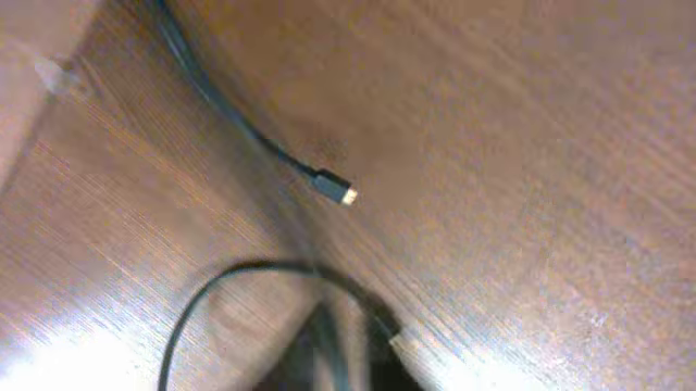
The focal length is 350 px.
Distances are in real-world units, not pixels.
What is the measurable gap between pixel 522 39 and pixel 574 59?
0.034 metres

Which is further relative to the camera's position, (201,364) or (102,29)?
(201,364)

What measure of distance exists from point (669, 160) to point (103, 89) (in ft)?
1.262

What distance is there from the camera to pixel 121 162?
0.865ft

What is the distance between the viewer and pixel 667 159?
21.6 cm

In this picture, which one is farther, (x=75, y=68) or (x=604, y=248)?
(x=75, y=68)

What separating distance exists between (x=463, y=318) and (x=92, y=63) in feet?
1.063

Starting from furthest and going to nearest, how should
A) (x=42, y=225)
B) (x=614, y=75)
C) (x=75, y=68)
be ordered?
(x=42, y=225) → (x=75, y=68) → (x=614, y=75)

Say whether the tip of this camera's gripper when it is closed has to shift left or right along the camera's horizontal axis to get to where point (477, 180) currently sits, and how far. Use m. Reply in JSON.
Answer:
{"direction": "right", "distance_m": 0.086}

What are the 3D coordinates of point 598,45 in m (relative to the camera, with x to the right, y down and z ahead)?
(0.152, -0.092, 0.212)

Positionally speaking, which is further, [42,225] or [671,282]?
[42,225]

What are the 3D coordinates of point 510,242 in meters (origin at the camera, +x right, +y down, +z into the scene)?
(0.108, 0.031, 0.235)

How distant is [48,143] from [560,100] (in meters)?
0.369

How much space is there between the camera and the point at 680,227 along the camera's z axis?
0.723ft

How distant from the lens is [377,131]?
0.236 meters

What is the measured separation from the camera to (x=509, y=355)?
0.805 ft

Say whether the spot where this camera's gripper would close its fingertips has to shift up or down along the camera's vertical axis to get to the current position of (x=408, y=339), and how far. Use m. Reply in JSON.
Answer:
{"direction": "down", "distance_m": 0.069}

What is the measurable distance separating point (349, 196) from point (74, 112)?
218 mm

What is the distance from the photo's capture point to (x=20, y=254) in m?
0.287

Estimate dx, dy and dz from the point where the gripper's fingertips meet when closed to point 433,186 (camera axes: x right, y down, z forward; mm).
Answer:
(57, -40, 141)

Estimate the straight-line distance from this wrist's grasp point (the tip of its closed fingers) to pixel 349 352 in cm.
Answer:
18.5

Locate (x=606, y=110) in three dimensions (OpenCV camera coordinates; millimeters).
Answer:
(160, -53, 217)

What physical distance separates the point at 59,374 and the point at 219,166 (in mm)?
236

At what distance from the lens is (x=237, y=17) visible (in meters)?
0.237

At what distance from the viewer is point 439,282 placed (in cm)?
24.5

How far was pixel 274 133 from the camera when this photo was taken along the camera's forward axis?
0.245 m

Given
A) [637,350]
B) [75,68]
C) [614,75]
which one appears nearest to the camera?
[614,75]
